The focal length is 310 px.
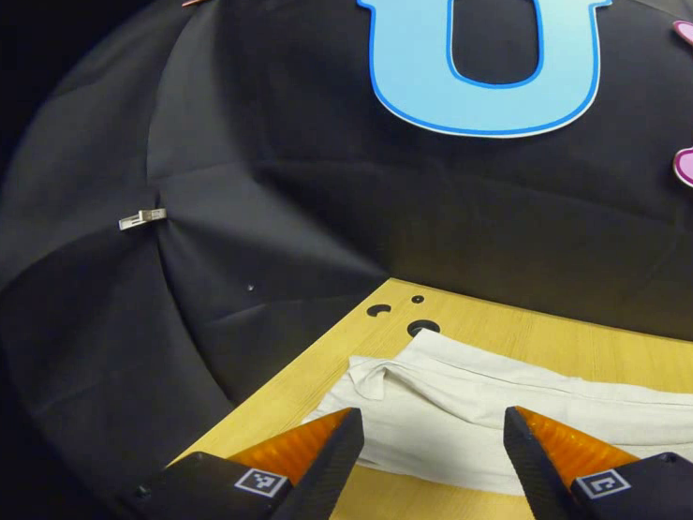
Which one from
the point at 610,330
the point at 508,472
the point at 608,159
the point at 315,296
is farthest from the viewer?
the point at 315,296

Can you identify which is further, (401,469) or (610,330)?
(610,330)

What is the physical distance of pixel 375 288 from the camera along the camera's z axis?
67.3cm

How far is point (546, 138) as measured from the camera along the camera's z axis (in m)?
0.271

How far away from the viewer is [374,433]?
0.954 feet

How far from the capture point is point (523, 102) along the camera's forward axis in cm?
26.0

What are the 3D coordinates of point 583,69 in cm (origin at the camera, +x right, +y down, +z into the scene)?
(23.6, -26.0, 19.1)

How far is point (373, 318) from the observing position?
0.534 metres

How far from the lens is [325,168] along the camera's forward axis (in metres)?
0.504

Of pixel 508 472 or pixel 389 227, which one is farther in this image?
pixel 389 227

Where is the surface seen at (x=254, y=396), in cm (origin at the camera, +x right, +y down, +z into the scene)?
(-14.1, 20.4, 36.3)

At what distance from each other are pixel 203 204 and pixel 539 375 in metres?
0.711

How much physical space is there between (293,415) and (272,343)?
1.332 ft

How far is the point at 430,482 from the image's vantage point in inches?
8.55

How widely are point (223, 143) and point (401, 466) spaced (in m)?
0.679

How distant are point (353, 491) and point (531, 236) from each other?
43.8 cm

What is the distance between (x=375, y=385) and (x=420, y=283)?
30.1cm

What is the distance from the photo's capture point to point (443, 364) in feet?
1.268

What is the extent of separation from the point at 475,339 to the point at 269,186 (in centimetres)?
51.2

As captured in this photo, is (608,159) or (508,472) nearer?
(508,472)

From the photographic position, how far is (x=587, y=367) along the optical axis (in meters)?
0.314

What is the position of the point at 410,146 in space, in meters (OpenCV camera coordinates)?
(0.081, -0.183, 0.390)

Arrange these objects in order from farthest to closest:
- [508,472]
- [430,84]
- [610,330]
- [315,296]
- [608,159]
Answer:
[315,296], [610,330], [430,84], [608,159], [508,472]
